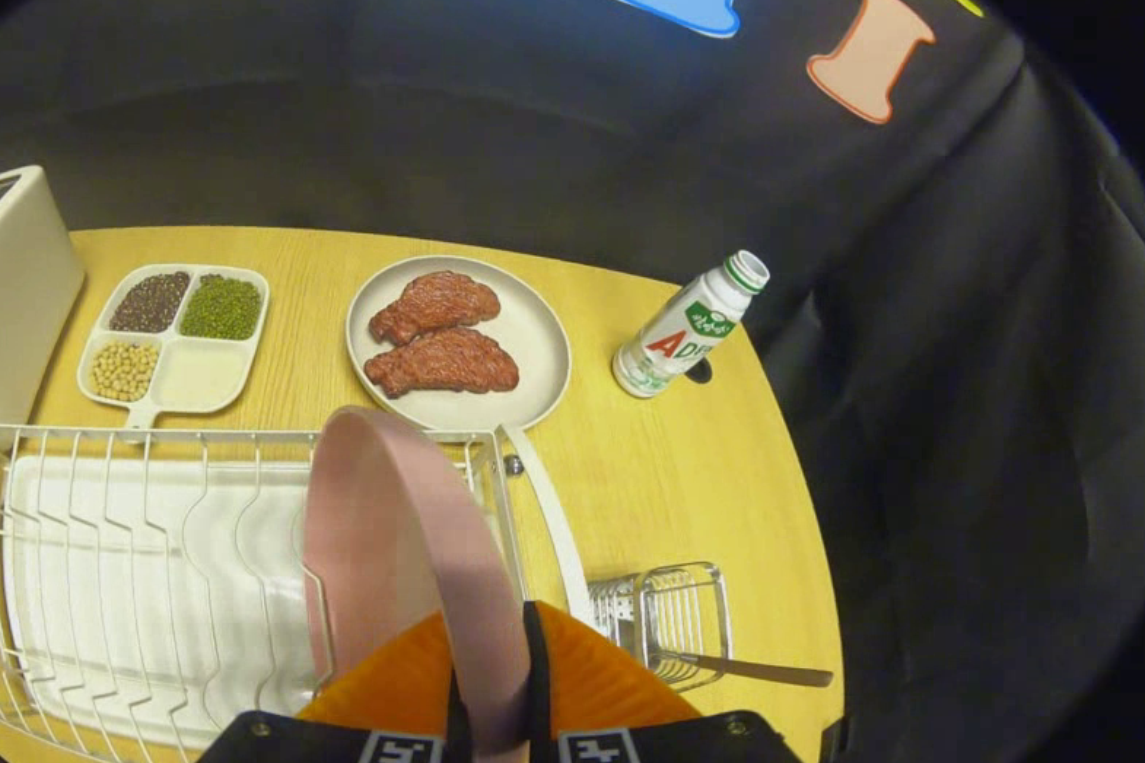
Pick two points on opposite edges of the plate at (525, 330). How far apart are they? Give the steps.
Real size ≈ 20.1 cm
Edges: (347, 342), (568, 342)
Apparent size = 568 - 347 = 221 px
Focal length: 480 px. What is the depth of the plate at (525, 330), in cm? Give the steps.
Distance = focal length · real size / apparent size = 480 · 20.1 / 221 = 43.7 cm
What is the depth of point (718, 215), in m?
0.514
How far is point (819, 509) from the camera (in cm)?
72.0
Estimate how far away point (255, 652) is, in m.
0.242
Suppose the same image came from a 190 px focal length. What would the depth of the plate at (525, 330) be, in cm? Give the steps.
Distance = focal length · real size / apparent size = 190 · 20.1 / 221 = 17.3 cm
